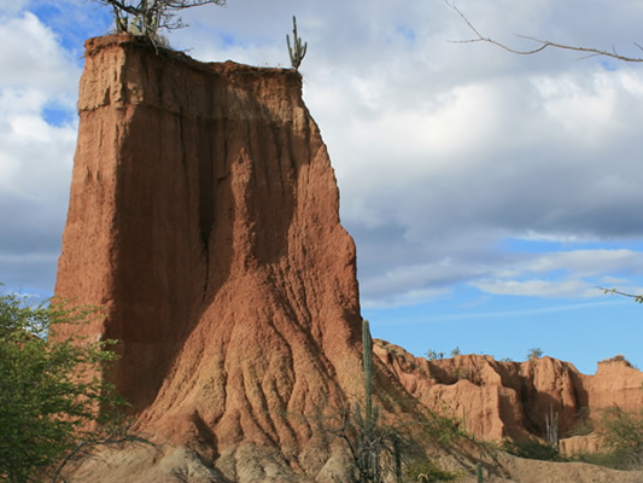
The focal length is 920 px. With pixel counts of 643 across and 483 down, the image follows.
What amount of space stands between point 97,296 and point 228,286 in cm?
441

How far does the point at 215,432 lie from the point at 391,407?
5.71 meters

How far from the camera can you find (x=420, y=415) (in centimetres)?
2986

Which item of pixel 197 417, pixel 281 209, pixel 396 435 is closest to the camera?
pixel 396 435

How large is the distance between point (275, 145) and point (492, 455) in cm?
1324

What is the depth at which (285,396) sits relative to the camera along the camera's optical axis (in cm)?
2890

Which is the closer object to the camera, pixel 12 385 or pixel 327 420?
pixel 12 385

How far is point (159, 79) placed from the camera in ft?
105

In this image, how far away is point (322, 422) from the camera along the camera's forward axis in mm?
27689

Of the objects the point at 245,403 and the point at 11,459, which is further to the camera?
the point at 245,403

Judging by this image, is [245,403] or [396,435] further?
[245,403]

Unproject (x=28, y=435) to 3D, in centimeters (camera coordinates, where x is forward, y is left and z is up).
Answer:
(1256, 401, -265)

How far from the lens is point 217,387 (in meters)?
28.8

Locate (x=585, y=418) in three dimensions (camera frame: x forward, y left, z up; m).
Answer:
(61.64, -17.70, -11.85)

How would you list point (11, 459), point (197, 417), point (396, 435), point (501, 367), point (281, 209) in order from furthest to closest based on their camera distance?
point (501, 367) > point (281, 209) > point (197, 417) > point (396, 435) > point (11, 459)

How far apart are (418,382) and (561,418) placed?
14.1 m

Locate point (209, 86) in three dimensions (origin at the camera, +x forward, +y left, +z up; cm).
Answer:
(3365, 408, 563)

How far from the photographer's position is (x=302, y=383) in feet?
95.5

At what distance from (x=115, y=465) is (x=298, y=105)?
14.8 m

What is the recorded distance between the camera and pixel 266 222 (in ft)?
107

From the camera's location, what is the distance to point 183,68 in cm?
3294

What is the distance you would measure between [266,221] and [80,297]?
23.2 ft

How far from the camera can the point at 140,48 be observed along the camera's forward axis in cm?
3154
